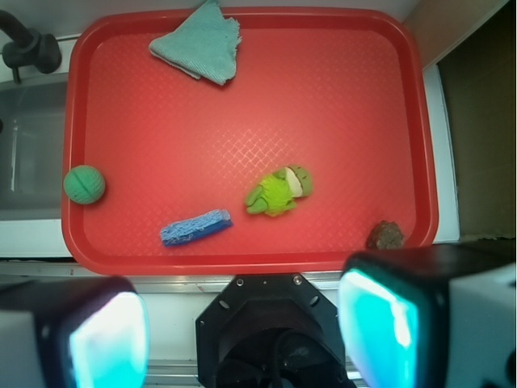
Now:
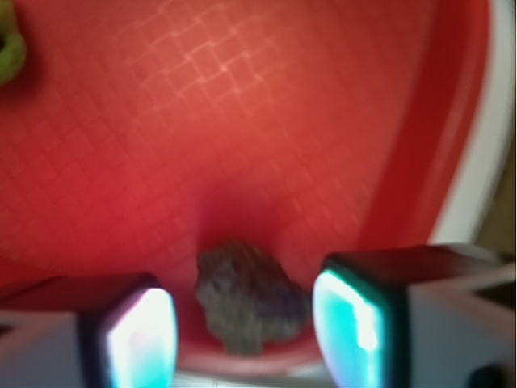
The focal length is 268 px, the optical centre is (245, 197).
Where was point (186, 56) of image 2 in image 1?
[352, 181]
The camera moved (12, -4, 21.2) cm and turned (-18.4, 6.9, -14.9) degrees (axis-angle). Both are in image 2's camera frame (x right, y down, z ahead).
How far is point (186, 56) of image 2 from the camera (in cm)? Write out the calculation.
In image 1: (352, 181)
Lens distortion: small
Corrected for the turn = (352, 181) rotated by (18.4, -6.9, 14.9) degrees = (333, 119)
Parallax in x = 333 - 186 = 147 px
Pixels from centre = 333 - 245 = 88 px
Depth = (focal length × move right - pixels from centre × move ahead) / parallax = (268 × 12 - 88 × 21.2) / 147 = (3216 - 1865.6) / 147 = 1350.4 / 147 = 9.2 cm
